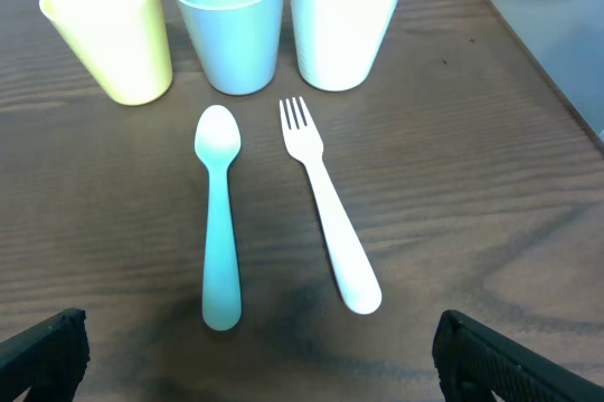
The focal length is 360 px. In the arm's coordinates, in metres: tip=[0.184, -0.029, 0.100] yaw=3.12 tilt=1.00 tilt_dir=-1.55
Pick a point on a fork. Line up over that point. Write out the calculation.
Fork: pixel (358, 285)
Spot straight below the gripper: (267, 374)
Error right in the image: about 0.052 m
Error up in the image: about 0.045 m
Image right, in the arm's axes = (cos(yaw), sin(yaw)) = (cos(3.12), sin(3.12)) = (-1.000, 0.022)
Image up, in the arm's axes = (-sin(yaw), cos(yaw)) = (-0.022, -1.000)
Move = error right * image right + error up * image up = 0.052 * (-1.000, 0.022) + 0.045 * (-0.022, -1.000) = (-0.053, -0.044) m
Target = tip + move = (0.184, -0.029) + (-0.053, -0.044) = (0.131, -0.073) m
Length of the move = sqrt((-0.053)^2 + (-0.044)^2) = 0.069 m
Lined up already (within 0.02 m)? 0.069 >= 0.02, so no
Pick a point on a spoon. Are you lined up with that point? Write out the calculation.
Spoon: pixel (216, 145)
Spot straight below the gripper: (267, 374)
Error right in the image: about -0.034 m
Error up in the image: about 0.148 m
Image right, in the arm's axes = (cos(yaw), sin(yaw)) = (cos(3.12), sin(3.12)) = (-1.000, 0.022)
Image up, in the arm's axes = (-sin(yaw), cos(yaw)) = (-0.022, -1.000)
Move = error right * image right + error up * image up = -0.034 * (-1.000, 0.022) + 0.148 * (-0.022, -1.000) = (0.031, -0.149) m
Target = tip + move = (0.184, -0.029) + (0.031, -0.149) = (0.215, -0.178) m
Length of the move = sqrt(0.031^2 + (-0.149)^2) = 0.152 m
Lined up (within 0.02 m)? 0.152 >= 0.02, so no
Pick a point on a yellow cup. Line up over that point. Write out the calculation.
Yellow cup: pixel (112, 29)
Spot straight below the gripper: (267, 374)
Error right in the image: about -0.092 m
Error up in the image: about 0.189 m
Image right, in the arm's axes = (cos(yaw), sin(yaw)) = (cos(3.12), sin(3.12)) = (-1.000, 0.022)
Image up, in the arm's axes = (-sin(yaw), cos(yaw)) = (-0.022, -1.000)
Move = error right * image right + error up * image up = -0.092 * (-1.000, 0.022) + 0.189 * (-0.022, -1.000) = (0.088, -0.191) m
Target = tip + move = (0.184, -0.029) + (0.088, -0.191) = (0.272, -0.220) m
Length of the move = sqrt(0.088^2 + (-0.191)^2) = 0.210 m
Lined up already (within 0.02 m)? 0.210 >= 0.02, so no
